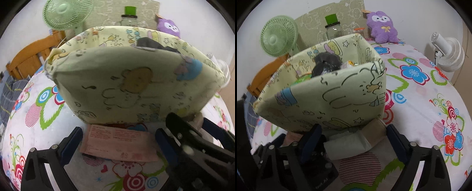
[INFO] depth reading for the flat pink printed packet located at column 117, row 145: 9.6 centimetres.
[INFO] true distance the pale green cartoon-print fabric bin located at column 132, row 88 to the point at column 100, row 68: 2.6 centimetres.
[INFO] the point at column 126, row 30/the pale green cartoon-print fabric bin located at column 132, row 88 closer to camera: The pale green cartoon-print fabric bin located at column 132, row 88.
